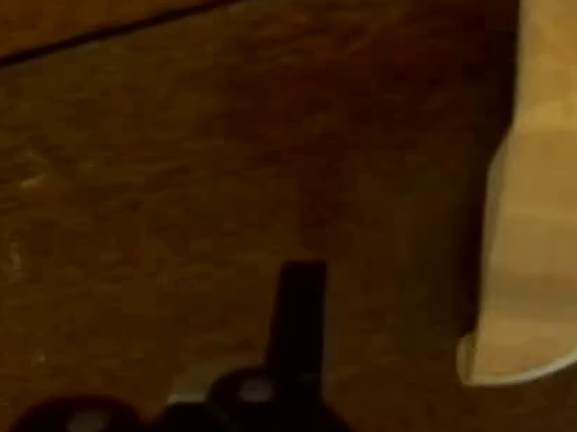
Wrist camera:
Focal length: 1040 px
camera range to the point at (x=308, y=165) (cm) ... 17.4
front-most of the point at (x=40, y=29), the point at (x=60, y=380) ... point at (x=40, y=29)
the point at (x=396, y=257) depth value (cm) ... 18.1
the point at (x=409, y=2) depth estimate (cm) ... 16.0
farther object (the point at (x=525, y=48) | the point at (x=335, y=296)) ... point at (x=335, y=296)
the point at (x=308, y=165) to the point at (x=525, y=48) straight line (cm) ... 4.7
